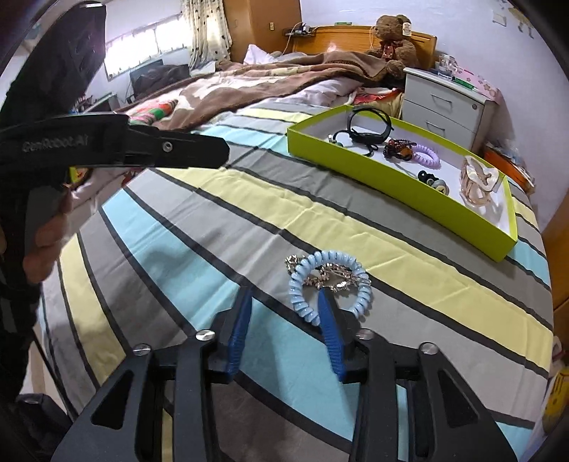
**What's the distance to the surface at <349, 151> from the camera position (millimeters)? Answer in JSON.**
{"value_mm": 195}

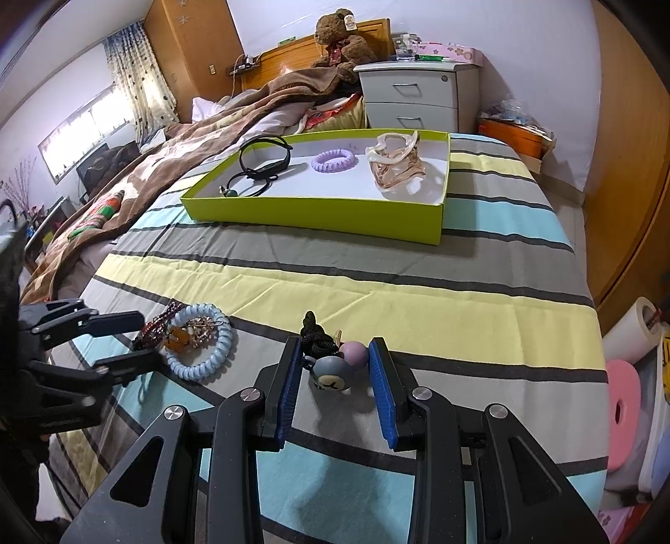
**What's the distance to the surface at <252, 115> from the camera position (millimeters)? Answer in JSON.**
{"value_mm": 803}

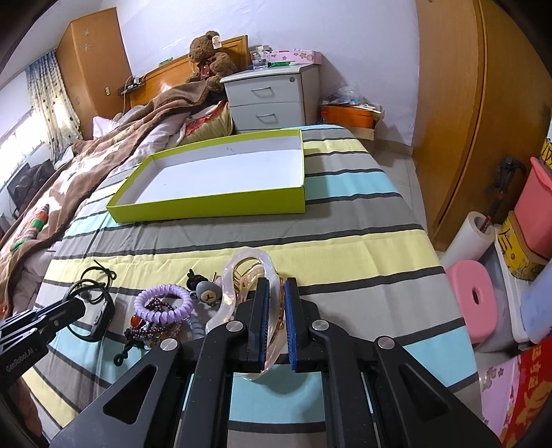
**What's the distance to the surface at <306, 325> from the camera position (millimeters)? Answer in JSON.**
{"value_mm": 79}

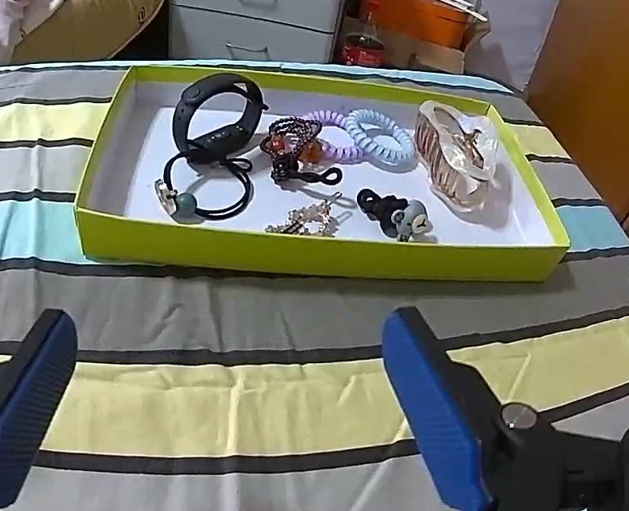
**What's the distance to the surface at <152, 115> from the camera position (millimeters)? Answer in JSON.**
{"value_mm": 322}

